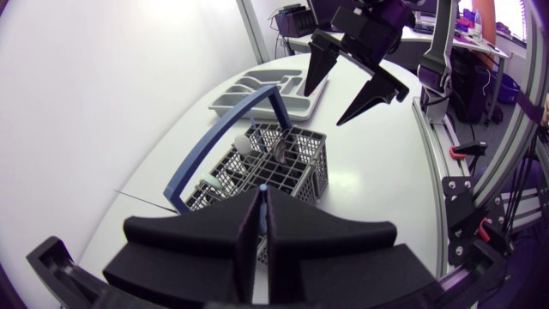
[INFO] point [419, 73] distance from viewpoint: 31.5 cm
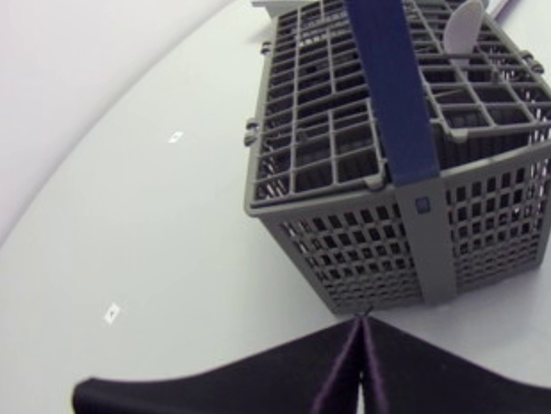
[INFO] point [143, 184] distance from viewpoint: 46.0 cm
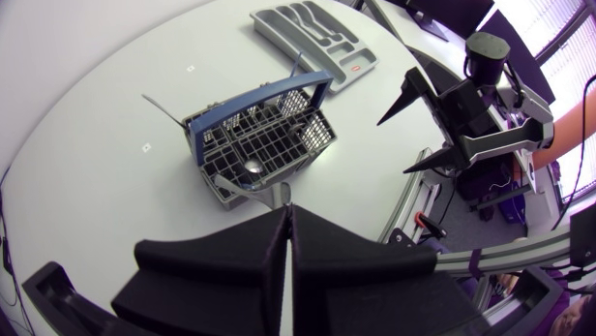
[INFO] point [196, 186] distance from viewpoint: 39.1 cm
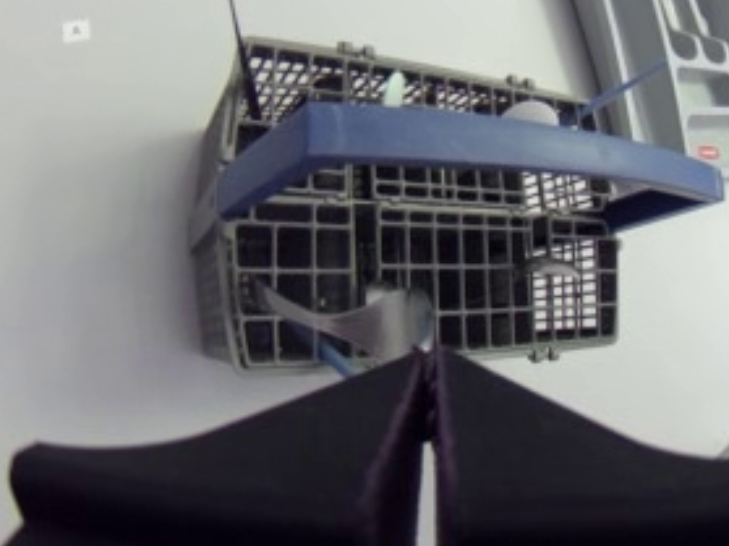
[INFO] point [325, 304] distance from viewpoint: 25.1 cm
